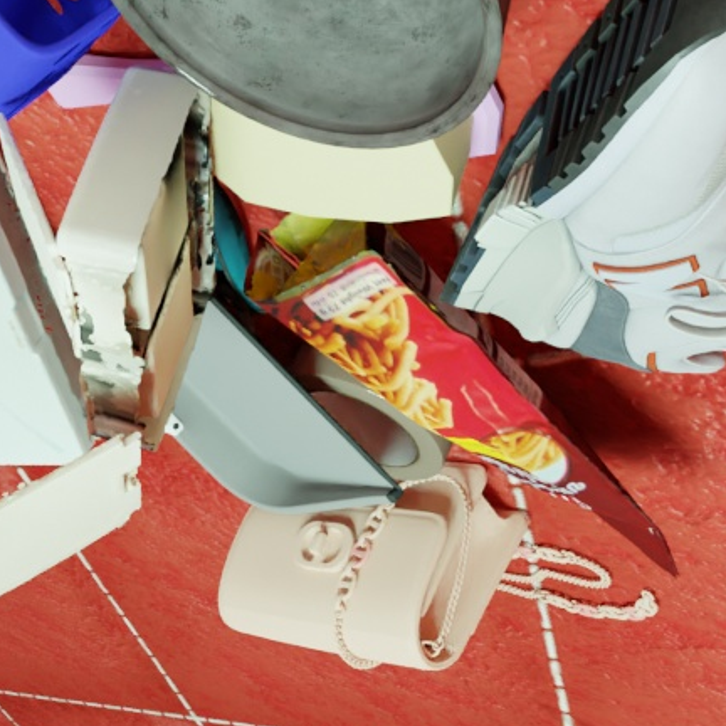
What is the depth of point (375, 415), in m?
0.786
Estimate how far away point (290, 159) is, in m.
0.607
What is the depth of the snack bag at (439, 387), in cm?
69.0
